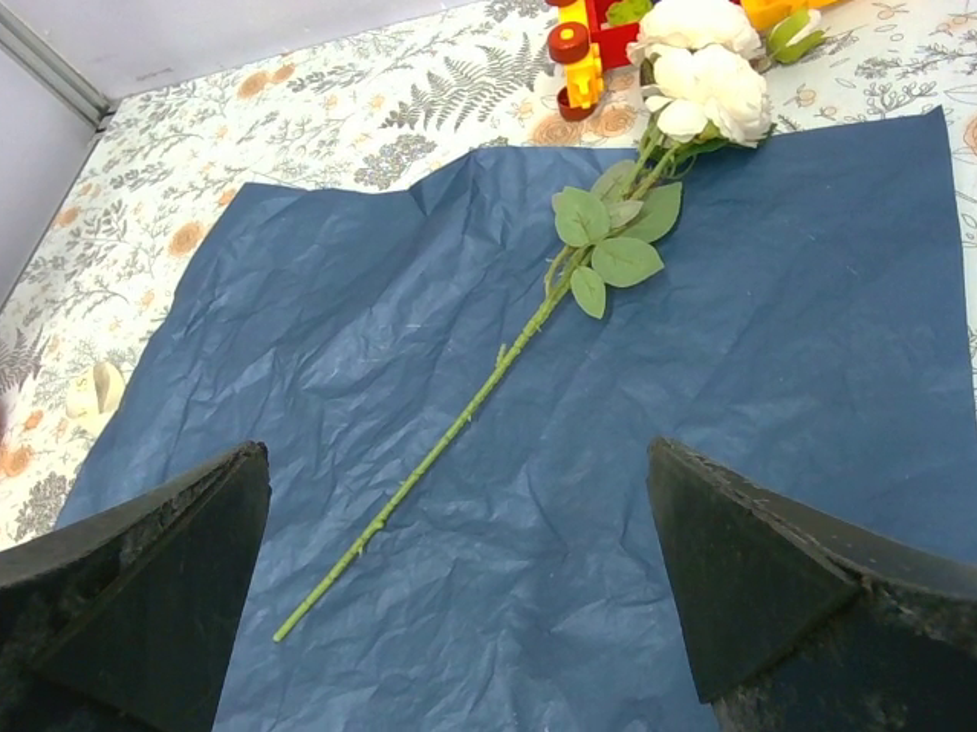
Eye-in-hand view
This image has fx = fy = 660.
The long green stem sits 235mm from the gripper's fingertips.
